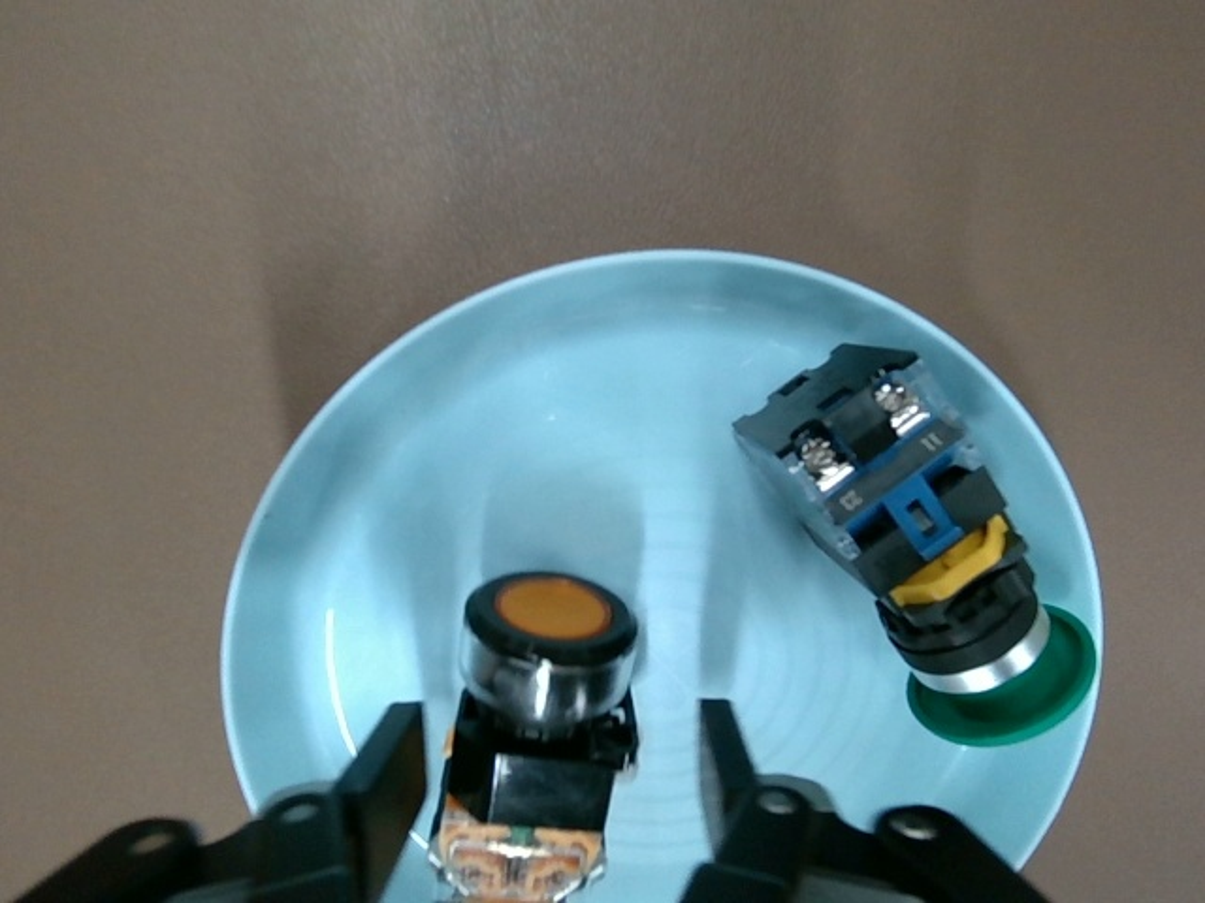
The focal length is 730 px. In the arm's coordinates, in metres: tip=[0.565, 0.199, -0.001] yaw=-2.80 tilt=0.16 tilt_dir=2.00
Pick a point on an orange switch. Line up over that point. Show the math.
Orange switch: pixel (537, 723)
Spot straight below the gripper: (562, 735)
Offset right in the image: about -0.003 m
Offset up in the image: about 0.015 m
Image right, in the arm's axes = (cos(yaw), sin(yaw)) = (cos(-2.80), sin(-2.80)) = (-0.942, -0.335)
Image up, in the arm's axes = (-sin(yaw), cos(yaw)) = (0.335, -0.942)
Move = offset right * image right + offset up * image up = -0.003 * (-0.942, -0.335) + 0.015 * (0.335, -0.942) = (0.008, -0.013) m
Goal = tip + move = (0.565, 0.199) + (0.008, -0.013) = (0.573, 0.186) m
Distance to move = sqrt(0.008^2 + (-0.013)^2) = 0.015 m
Lined up before moving (within 0.02 m)? 0.015 < 0.02, so yes
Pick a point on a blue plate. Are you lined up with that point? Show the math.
Blue plate: pixel (622, 454)
Spot straight below the gripper: (562, 735)
Offset right in the image: about 0.015 m
Offset up in the image: about 0.063 m
Image right, in the arm's axes = (cos(yaw), sin(yaw)) = (cos(-2.80), sin(-2.80)) = (-0.942, -0.335)
Image up, in the arm's axes = (-sin(yaw), cos(yaw)) = (0.335, -0.942)
Move = offset right * image right + offset up * image up = 0.015 * (-0.942, -0.335) + 0.063 * (0.335, -0.942) = (0.007, -0.064) m
Goal = tip + move = (0.565, 0.199) + (0.007, -0.064) = (0.572, 0.135) m
Distance to move = sqrt(0.007^2 + (-0.064)^2) = 0.064 m
Lined up (within 0.02 m)? 0.064 >= 0.02, so no
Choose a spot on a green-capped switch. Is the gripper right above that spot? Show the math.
Green-capped switch: pixel (914, 537)
Spot straight below the gripper: (562, 735)
Offset right in the image: about 0.065 m
Offset up in the image: about 0.054 m
Image right, in the arm's axes = (cos(yaw), sin(yaw)) = (cos(-2.80), sin(-2.80)) = (-0.942, -0.335)
Image up, in the arm's axes = (-sin(yaw), cos(yaw)) = (0.335, -0.942)
Move = offset right * image right + offset up * image up = 0.065 * (-0.942, -0.335) + 0.054 * (0.335, -0.942) = (-0.043, -0.073) m
Goal = tip + move = (0.565, 0.199) + (-0.043, -0.073) = (0.522, 0.126) m
Distance to move = sqrt((-0.043)^2 + (-0.073)^2) = 0.085 m
Lined up (within 0.02 m)? 0.085 >= 0.02, so no
